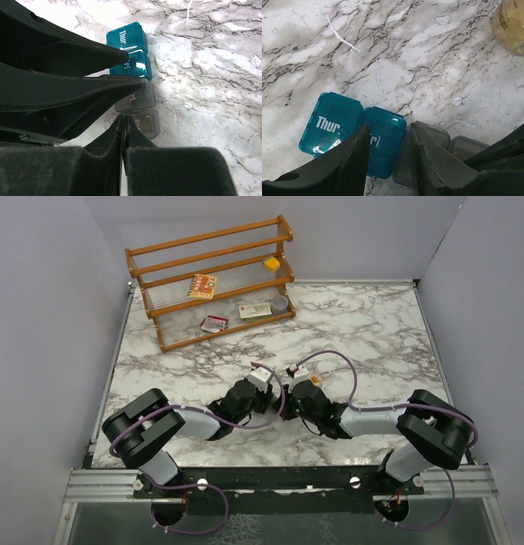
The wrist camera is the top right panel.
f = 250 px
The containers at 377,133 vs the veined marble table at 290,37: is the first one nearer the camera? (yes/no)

yes

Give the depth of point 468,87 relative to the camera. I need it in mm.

about 188 mm

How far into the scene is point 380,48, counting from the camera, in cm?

about 19 cm

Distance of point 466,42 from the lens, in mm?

about 198 mm

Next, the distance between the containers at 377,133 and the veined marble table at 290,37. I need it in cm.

about 10 cm

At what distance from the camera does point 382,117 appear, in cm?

about 16 cm

